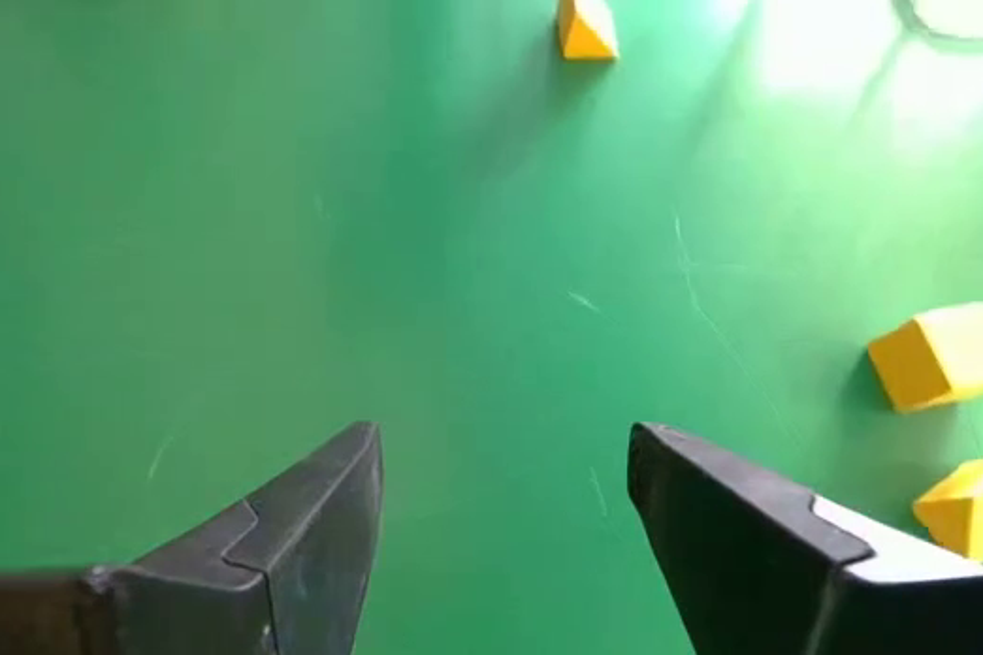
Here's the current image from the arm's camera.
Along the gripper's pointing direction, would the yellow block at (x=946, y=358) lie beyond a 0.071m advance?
Yep
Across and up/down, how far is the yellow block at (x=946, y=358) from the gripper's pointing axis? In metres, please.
Right by 0.167m; down by 0.029m
